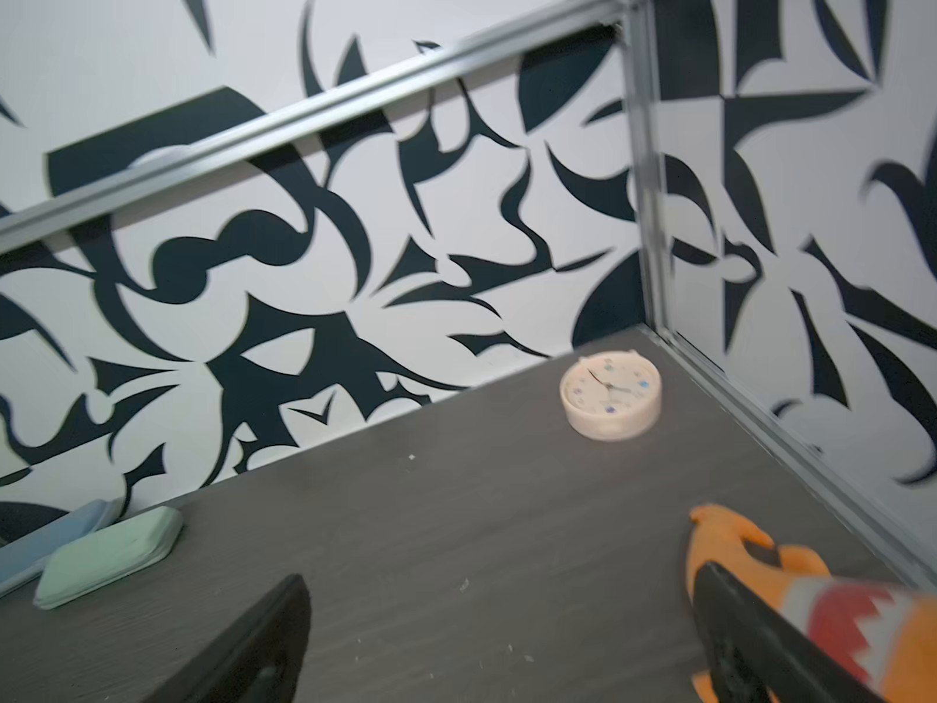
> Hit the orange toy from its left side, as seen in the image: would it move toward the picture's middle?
no
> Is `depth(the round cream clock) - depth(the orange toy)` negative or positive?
positive
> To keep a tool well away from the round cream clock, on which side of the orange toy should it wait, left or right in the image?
right
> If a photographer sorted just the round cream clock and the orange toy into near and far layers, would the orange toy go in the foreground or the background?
the foreground
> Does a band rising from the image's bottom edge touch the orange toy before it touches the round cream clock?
yes
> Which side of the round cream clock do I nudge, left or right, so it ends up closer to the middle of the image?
right
